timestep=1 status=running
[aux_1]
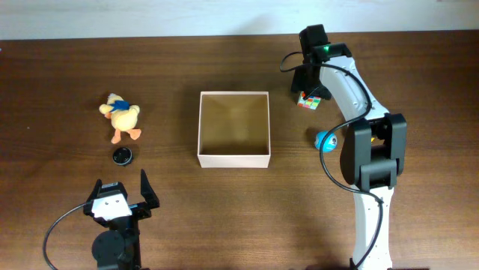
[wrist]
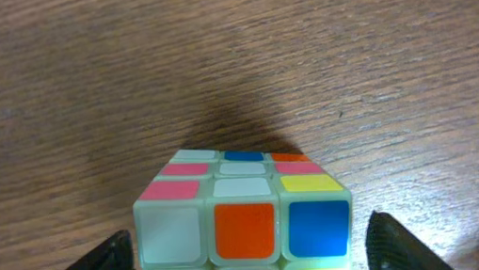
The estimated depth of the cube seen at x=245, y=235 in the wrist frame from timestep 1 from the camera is 7.8 cm.
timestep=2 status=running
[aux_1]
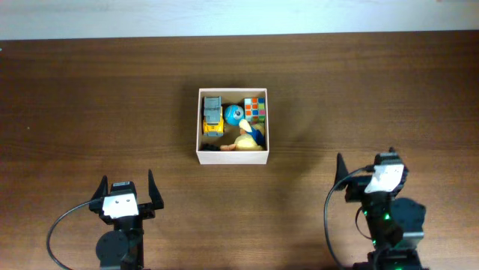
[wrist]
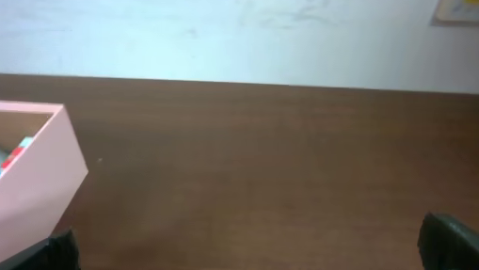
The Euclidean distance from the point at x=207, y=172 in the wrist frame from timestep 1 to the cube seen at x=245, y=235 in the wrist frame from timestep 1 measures 2.8 cm.
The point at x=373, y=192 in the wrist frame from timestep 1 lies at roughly 13.8 cm from the camera.
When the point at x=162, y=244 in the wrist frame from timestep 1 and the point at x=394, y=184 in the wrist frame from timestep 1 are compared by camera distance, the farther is the point at x=394, y=184 in the wrist frame from timestep 1.
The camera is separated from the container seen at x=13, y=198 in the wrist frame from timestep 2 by 25.7 cm.
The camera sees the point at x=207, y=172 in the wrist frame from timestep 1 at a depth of 9.9 cm.
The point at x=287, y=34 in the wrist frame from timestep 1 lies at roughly 12.6 cm from the camera.
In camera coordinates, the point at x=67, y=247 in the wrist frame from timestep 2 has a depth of 8.5 cm.
